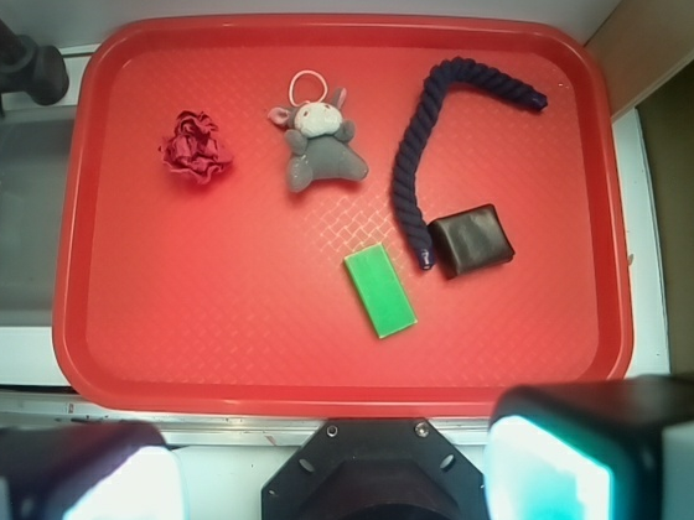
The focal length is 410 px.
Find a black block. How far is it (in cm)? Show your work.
Position in the image: (471, 239)
Opposite edges: (437, 250), (503, 231)
Size in pixels = √((503 - 437)² + (250 - 231)²) = 69 px
Physical size ≈ 4.8 cm
Depth = focal length · physical size / size in pixels = 410 · 4.8 / 69 = 28.5 cm
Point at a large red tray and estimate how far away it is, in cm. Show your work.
Position in the image: (212, 338)
Opposite edges: (63, 216), (621, 216)
Size in pixels = 621 - 63 = 558 px
Physical size ≈ 41.4 cm
Depth = focal length · physical size / size in pixels = 410 · 41.4 / 558 = 30.4 cm
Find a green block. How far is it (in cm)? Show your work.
Position in the image: (381, 292)
Opposite edges: (361, 250), (399, 331)
Size in pixels = √((399 - 361)² + (331 - 250)²) = 89 px
Physical size ≈ 6.2 cm
Depth = focal length · physical size / size in pixels = 410 · 6.2 / 89 = 28.6 cm
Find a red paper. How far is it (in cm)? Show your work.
Position in the image: (195, 147)
Opposite edges: (173, 133), (229, 166)
Size in pixels = √((229 - 173)² + (166 - 133)²) = 65 px
Physical size ≈ 4.3 cm
Depth = focal length · physical size / size in pixels = 410 · 4.3 / 65 = 27.1 cm
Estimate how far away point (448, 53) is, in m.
0.320
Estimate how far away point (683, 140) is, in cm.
28.4
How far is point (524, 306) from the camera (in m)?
0.298
